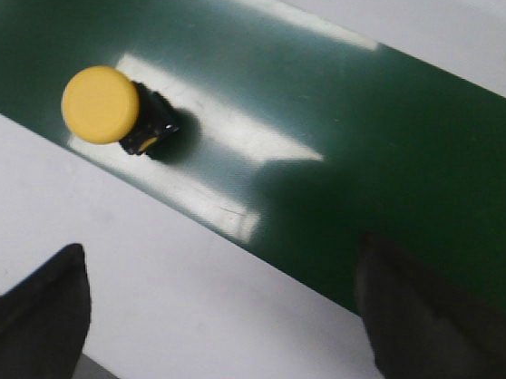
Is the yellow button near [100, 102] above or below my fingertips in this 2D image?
above

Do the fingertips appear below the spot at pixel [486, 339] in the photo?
no

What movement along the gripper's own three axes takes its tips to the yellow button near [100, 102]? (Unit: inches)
left: 2.2, up: 0.9, forward: 3.7

